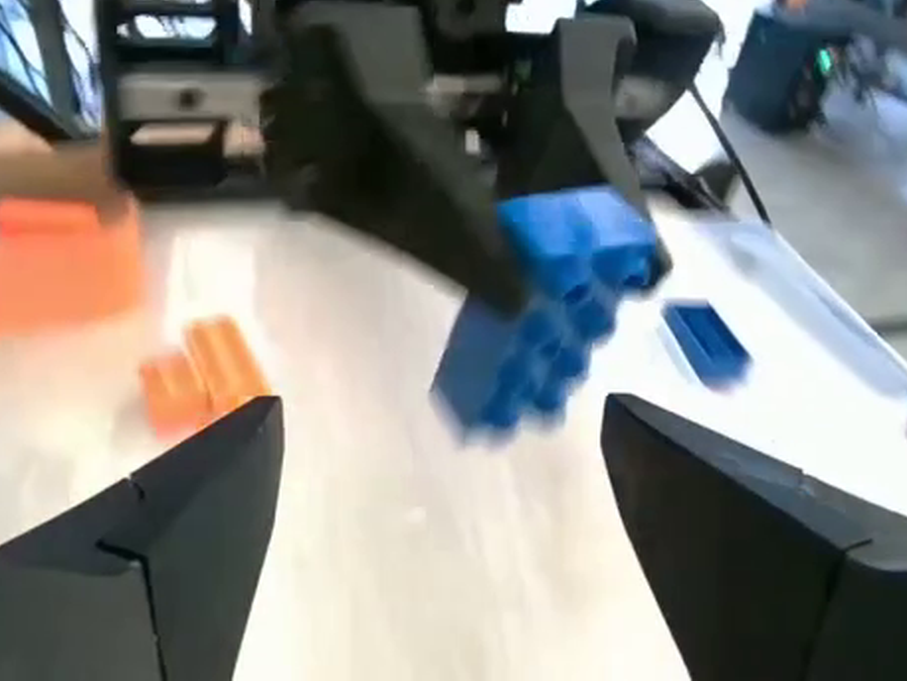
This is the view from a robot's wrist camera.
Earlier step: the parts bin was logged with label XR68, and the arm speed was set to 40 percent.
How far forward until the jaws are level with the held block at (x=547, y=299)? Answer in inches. Around 1.3in
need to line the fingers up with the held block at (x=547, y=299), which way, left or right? Right
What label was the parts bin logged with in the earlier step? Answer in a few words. Label XR68
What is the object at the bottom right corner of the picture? It is a dark gripper finger.
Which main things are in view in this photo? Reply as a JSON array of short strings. ["robot grippers", "toy bricks", "table", "cable", "floor"]
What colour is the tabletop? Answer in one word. White
